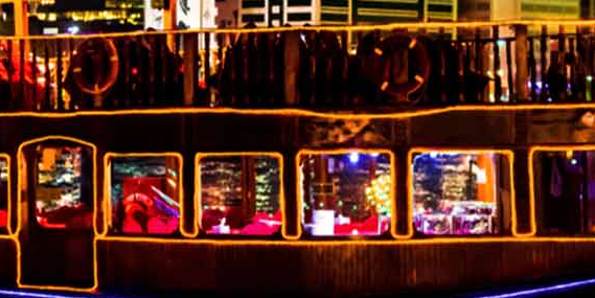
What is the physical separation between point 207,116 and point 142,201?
5.84 feet

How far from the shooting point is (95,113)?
1781 cm

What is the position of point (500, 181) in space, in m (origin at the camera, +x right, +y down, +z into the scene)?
(2.01, 0.32, 17.35)

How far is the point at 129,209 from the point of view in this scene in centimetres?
1828

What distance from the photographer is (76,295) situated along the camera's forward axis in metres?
18.1

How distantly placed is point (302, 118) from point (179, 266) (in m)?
2.04

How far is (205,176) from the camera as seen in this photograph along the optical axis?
77.9 m

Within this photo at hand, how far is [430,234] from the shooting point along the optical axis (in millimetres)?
16664

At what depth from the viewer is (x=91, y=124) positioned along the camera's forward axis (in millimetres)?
17869

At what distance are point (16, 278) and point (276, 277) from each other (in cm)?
315

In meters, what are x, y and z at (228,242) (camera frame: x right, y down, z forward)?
(-0.68, 0.92, 17.23)

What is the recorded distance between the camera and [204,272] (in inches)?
684

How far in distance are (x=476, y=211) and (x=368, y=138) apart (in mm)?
1520

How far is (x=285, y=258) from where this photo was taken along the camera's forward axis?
16964mm

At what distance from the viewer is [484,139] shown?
16375 mm

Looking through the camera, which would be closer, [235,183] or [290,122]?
[290,122]

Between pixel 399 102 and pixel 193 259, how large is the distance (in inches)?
106

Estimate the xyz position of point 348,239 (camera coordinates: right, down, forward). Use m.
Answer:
(0.49, 0.87, 16.77)

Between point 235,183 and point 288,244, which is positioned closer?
point 288,244

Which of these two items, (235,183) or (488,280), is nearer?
(488,280)

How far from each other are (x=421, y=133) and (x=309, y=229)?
1.55 meters
